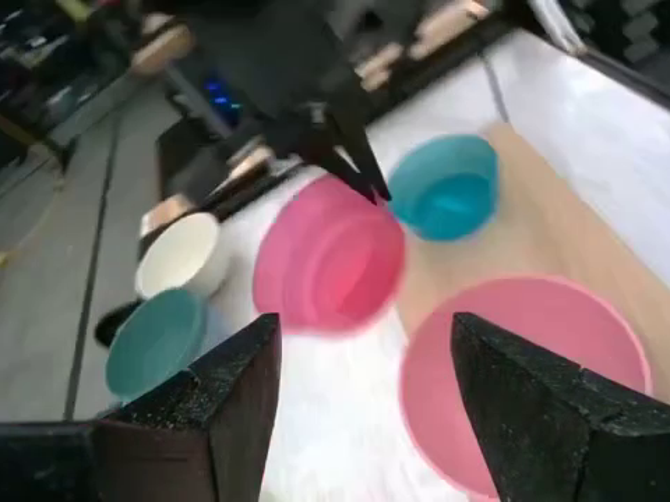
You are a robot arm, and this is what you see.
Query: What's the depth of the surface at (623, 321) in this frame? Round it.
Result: 26 centimeters
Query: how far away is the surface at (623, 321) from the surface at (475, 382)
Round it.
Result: 22 centimeters
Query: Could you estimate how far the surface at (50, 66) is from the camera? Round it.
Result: 307 centimeters
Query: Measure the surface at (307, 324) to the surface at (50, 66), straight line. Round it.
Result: 365 centimeters
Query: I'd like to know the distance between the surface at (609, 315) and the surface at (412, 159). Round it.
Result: 26 centimeters
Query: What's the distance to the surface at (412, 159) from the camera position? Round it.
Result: 48 centimeters
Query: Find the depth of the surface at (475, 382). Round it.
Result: 9 centimeters
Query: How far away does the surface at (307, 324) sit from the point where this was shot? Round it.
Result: 29 centimeters
